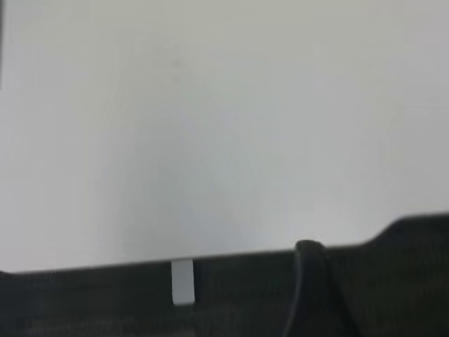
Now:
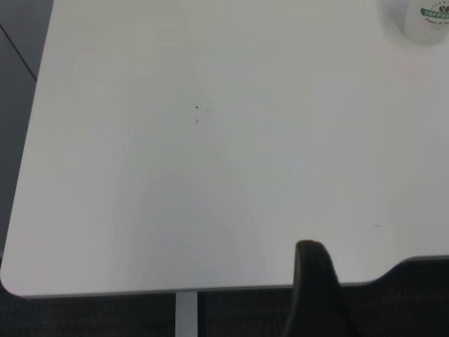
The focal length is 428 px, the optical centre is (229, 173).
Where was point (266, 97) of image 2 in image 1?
[246, 47]
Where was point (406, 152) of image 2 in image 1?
[394, 100]
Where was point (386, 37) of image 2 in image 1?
out of view
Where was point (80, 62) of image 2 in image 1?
[42, 17]
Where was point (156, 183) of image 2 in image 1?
[135, 147]
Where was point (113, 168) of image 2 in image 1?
[88, 133]
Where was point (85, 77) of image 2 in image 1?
[49, 33]
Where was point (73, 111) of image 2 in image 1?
[39, 73]
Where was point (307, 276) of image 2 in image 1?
on the gripper
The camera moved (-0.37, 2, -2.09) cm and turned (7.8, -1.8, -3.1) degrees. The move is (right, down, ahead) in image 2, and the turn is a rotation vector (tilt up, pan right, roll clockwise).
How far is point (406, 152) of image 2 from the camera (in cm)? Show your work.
In image 1: (394, 100)
Lens distortion: small
With the camera's turn undone = (394, 100) rotated by (-7.8, 1.8, 3.1) degrees = (410, 168)
Disparity in y = 168 - 152 = 16 px
Pixels from centre = 168 - 173 = -5 px
Depth = (focal length * move down - pixels from centre * move ahead) / disparity = (428 * 2 - (-5) * (-2.09)) / 16 = (856 - 10.45) / 16 = 845.55 / 16 = 52.8 cm
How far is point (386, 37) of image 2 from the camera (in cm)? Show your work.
In image 1: out of view, so can't triangulate
Depth by eye ~ 60.7 cm
